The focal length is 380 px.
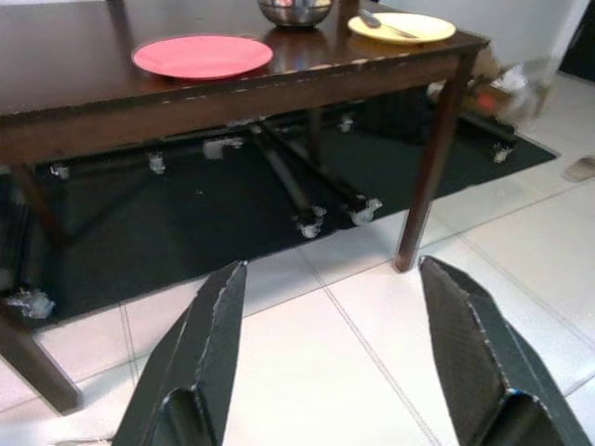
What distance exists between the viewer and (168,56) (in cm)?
58.0

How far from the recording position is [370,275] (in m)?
1.075

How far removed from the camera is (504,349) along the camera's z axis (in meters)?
0.071

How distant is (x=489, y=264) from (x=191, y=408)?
3.942ft

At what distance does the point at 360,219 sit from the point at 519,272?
1.585 ft

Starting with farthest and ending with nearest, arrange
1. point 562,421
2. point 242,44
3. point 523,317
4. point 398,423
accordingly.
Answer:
point 523,317 > point 398,423 > point 242,44 > point 562,421

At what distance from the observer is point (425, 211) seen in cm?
96.2

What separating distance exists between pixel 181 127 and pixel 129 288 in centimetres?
64.8

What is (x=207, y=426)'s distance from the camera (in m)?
0.071

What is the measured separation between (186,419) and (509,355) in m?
0.061

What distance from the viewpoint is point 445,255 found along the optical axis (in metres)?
1.143

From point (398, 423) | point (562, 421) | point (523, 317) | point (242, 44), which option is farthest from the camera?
point (523, 317)

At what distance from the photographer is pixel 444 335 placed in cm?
9.2

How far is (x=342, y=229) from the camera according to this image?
3.998 ft

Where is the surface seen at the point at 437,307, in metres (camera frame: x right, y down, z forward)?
(0.035, 0.022, 0.097)

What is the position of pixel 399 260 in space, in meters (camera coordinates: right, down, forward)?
(0.280, 0.112, 1.075)

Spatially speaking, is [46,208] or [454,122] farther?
[46,208]

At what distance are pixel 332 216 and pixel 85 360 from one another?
789 millimetres

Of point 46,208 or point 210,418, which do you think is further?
point 46,208

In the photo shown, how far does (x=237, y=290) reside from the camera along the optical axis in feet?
0.329

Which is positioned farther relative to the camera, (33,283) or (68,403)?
(33,283)

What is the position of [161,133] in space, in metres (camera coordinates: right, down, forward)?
(-0.193, -0.122, 0.523)
